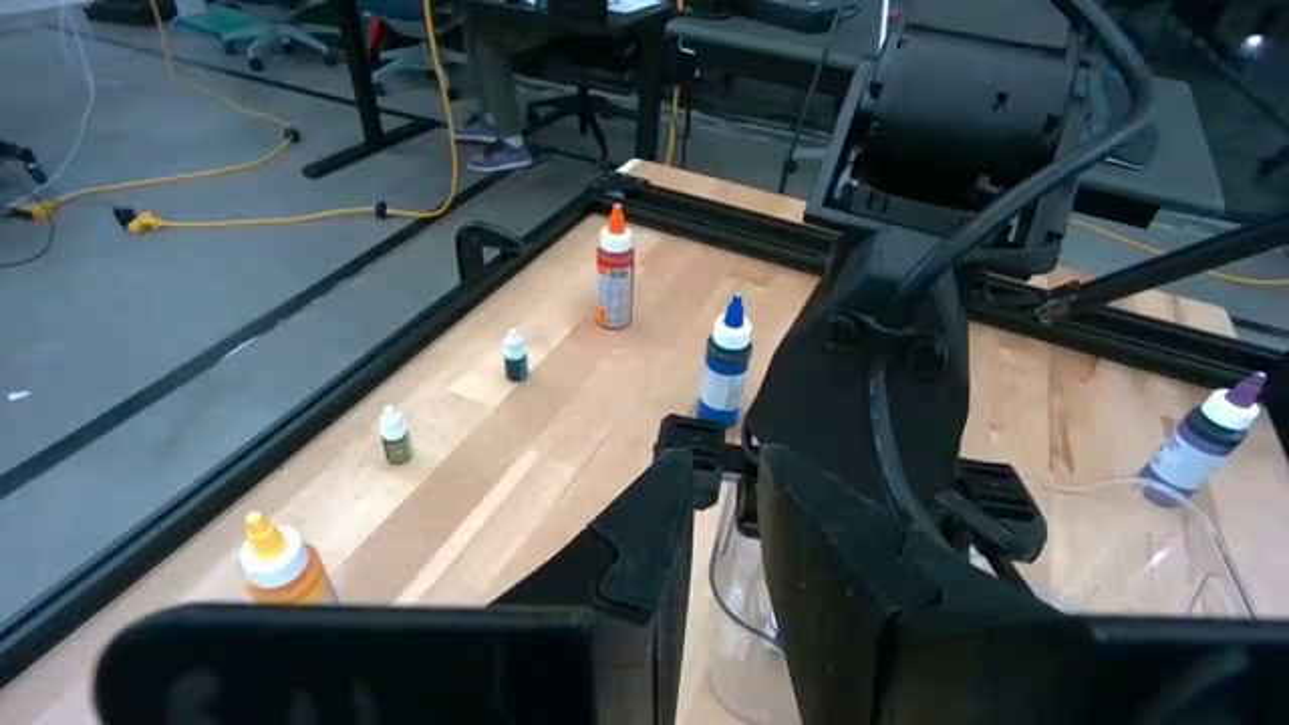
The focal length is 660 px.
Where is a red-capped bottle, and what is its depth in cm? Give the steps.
Pixel: (615, 254)
Endpoints: (615, 204), (615, 329)
Size in the image = 329 - 204 = 125 px
True size ~ 12.0 cm
Distance from the camera = focal length * true size / size in the image = 660 * 12.0 / 125 = 63.4 cm
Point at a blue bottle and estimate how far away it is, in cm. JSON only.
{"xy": [732, 329], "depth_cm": 49.4}
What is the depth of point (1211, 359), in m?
0.691
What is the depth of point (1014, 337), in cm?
70.8
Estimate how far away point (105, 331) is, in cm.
184.9
